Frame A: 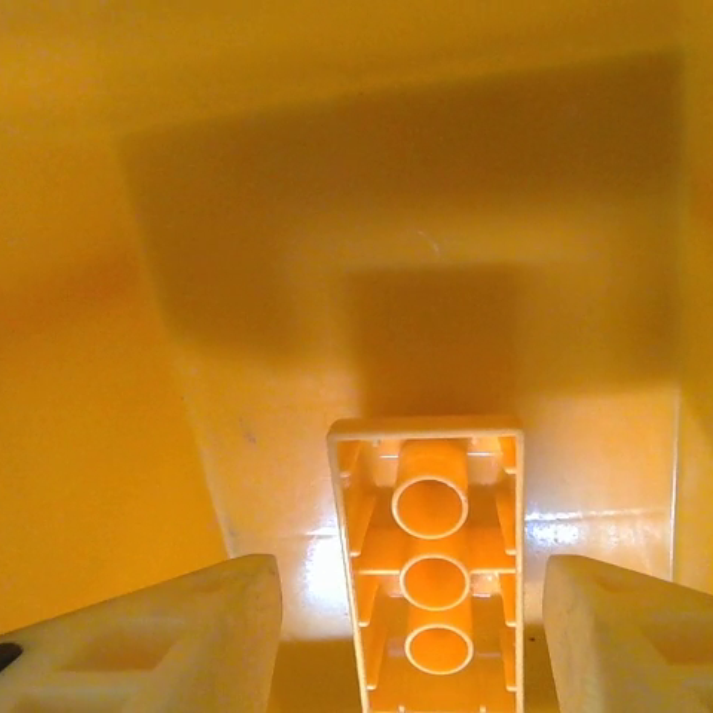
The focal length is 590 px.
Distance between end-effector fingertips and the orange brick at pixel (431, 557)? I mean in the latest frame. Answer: 1.3 cm.
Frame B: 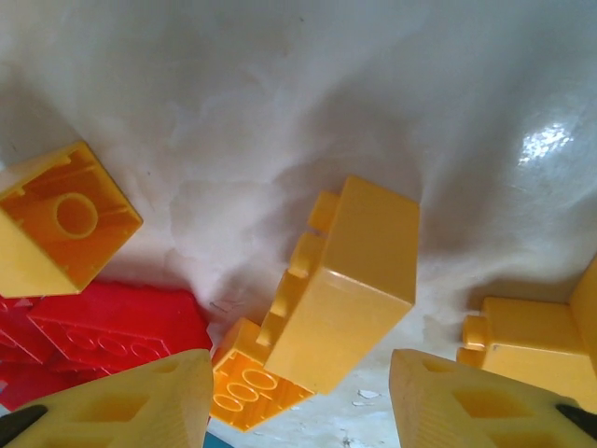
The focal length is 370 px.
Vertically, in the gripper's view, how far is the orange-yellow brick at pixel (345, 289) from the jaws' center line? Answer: Up by 3.2 cm.
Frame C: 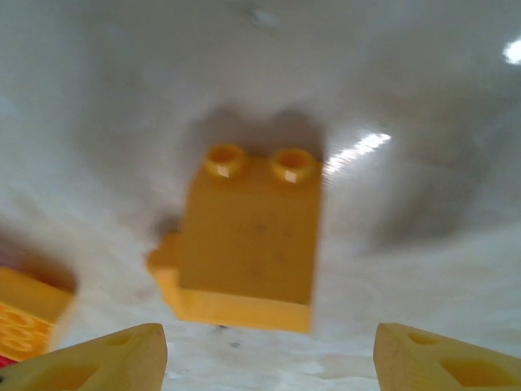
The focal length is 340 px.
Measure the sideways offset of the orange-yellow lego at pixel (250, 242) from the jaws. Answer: Left by 0.4 cm.
